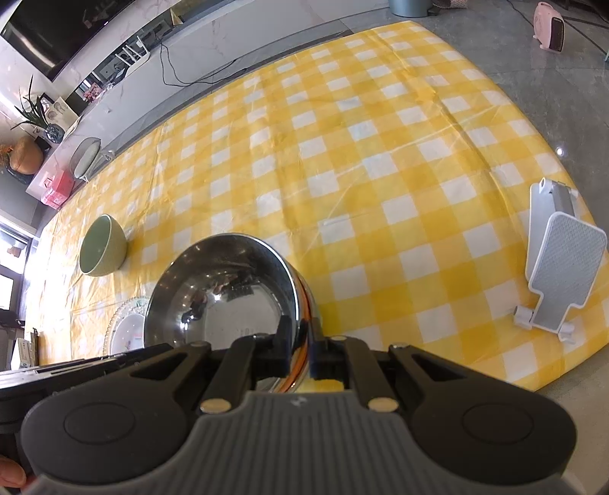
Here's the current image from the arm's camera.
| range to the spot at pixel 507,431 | 1.6 inches |
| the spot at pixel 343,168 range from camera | 11.6 inches |
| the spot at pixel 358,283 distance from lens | 9.7 inches |
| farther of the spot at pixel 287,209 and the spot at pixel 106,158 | the spot at pixel 106,158 |
